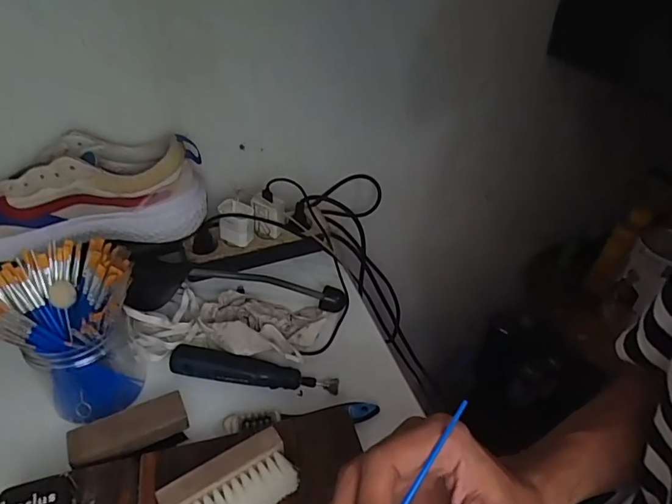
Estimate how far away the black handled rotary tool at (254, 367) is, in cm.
48.9
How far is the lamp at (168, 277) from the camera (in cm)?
57.3
